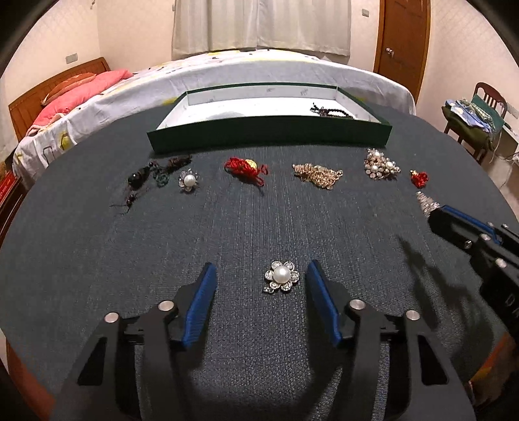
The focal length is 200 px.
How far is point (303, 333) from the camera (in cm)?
9.9
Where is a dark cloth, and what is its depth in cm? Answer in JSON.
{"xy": [381, 243], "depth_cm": 13.7}
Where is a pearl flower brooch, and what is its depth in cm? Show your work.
Location: (282, 277)
Opposite edges: (264, 276), (298, 278)
Span in pixels = sqrt((298 - 264)^2 + (278 - 276)^2) = 34 px
Real span ≈ 2.1 cm
Depth = focal length * real span / span in pixels = 200 * 2.1 / 34 = 12.4 cm
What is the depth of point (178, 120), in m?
0.30
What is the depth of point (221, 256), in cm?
13.4
